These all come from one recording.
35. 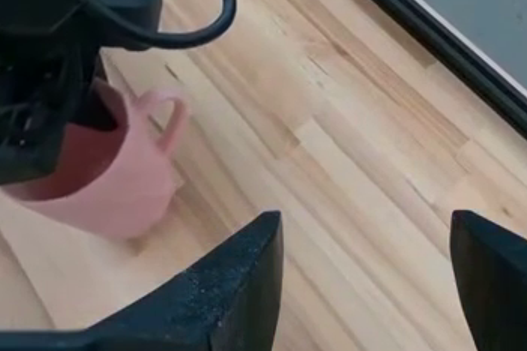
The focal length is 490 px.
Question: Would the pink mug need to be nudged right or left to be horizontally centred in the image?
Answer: Right.

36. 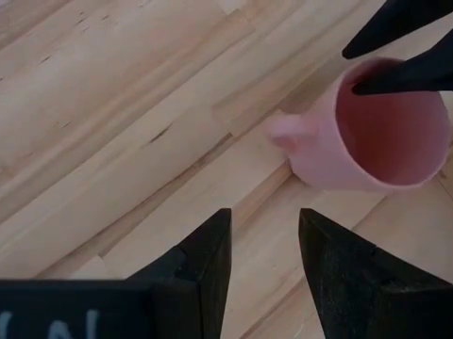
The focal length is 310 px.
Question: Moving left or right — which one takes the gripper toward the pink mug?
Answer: Right.

